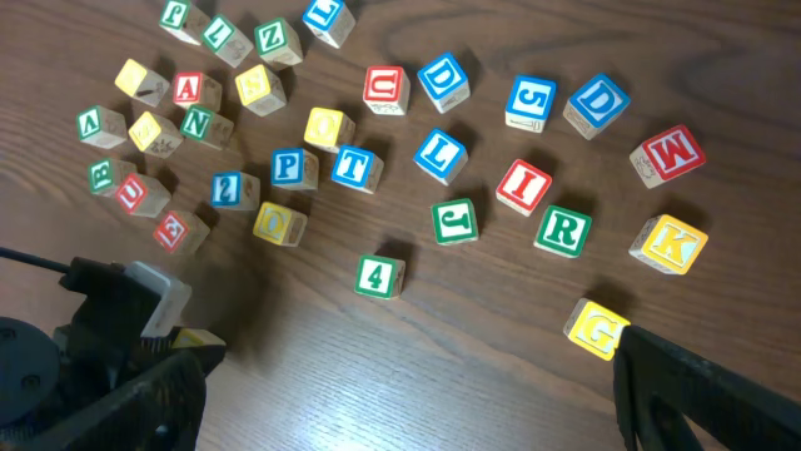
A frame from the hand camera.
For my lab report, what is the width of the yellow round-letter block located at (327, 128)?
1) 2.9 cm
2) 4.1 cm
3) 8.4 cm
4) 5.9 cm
2
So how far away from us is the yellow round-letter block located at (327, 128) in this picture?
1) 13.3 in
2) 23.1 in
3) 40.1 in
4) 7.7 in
1
